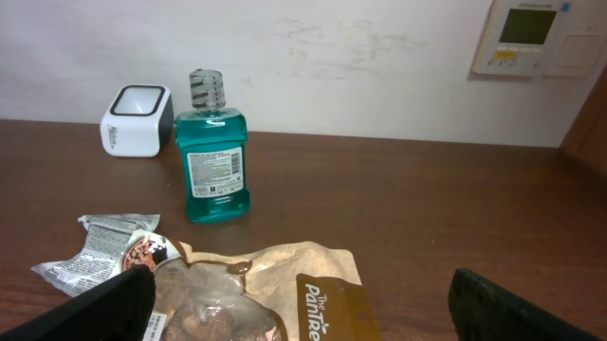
Which of the two, the barcode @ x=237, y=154 or the packet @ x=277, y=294, is closer to the gripper's fingertips right now? -> packet
is the robot hand on the right or left of the blue bottle in this shot? -> right
For reaching the packet, does the blue bottle go up or down in the picture? -> down
